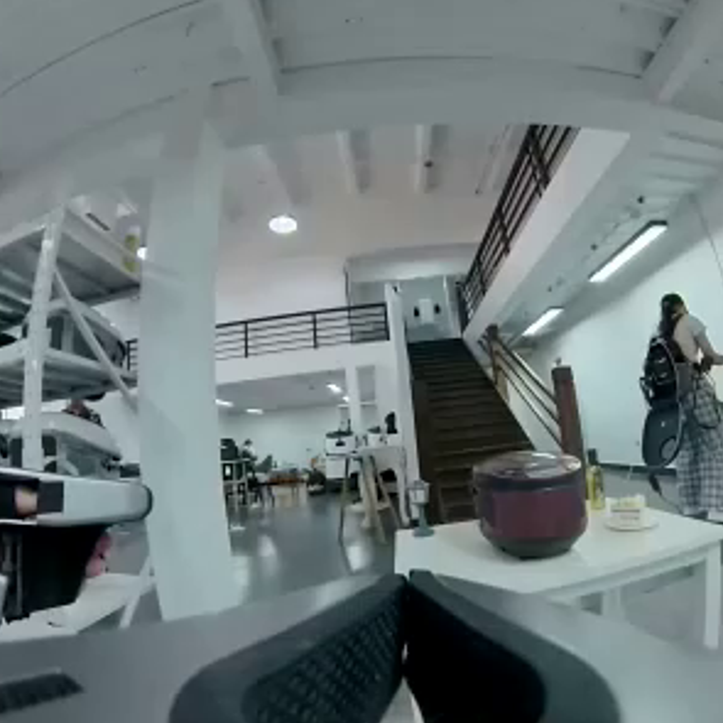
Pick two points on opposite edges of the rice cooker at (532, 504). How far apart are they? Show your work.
True span ≈ 25.4 cm
Endpoints: (476, 504), (584, 504)
Span in pixels = 584 - 476 = 108 px
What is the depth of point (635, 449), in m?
4.143
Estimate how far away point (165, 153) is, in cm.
135.8
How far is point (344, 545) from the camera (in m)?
3.009
